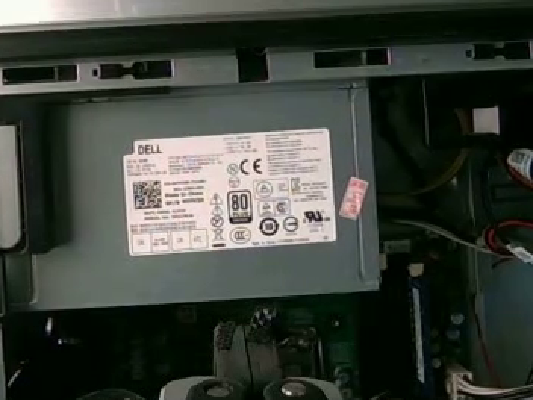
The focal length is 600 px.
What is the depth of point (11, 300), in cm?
21.8
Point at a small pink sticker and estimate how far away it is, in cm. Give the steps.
Pixel: (353, 191)
Endpoints: (348, 217), (360, 179)
Size in pixels = √((360 - 348)² + (217 - 179)²) = 40 px
True size ≈ 1.5 cm
Depth = focal length × true size / size in pixels = 600 × 1.5 / 40 = 22.5 cm
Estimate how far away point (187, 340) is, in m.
0.36
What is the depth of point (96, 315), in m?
0.36
